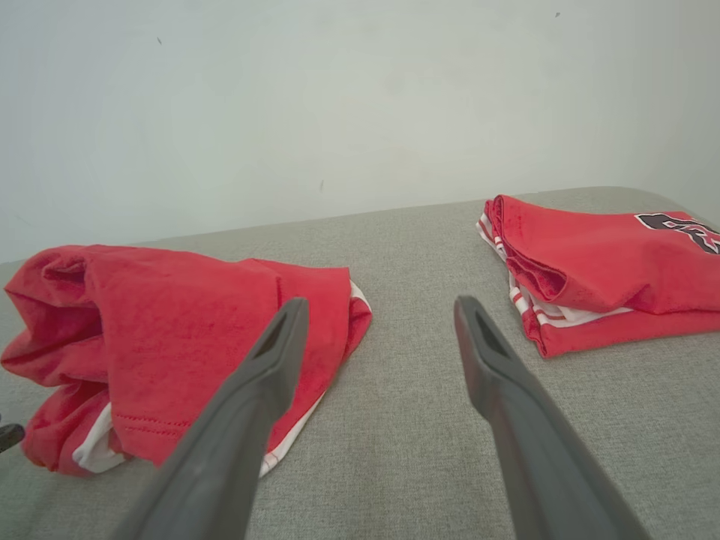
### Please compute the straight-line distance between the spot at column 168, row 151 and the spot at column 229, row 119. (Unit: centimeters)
Around 12 cm.

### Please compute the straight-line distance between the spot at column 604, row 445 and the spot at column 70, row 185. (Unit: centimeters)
Around 86 cm.

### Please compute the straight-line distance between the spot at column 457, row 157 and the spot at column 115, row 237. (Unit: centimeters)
Around 65 cm.

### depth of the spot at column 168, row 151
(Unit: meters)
The spot at column 168, row 151 sits about 0.66 m away.

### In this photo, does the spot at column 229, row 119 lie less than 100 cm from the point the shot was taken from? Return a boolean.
true

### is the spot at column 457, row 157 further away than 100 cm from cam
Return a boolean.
false

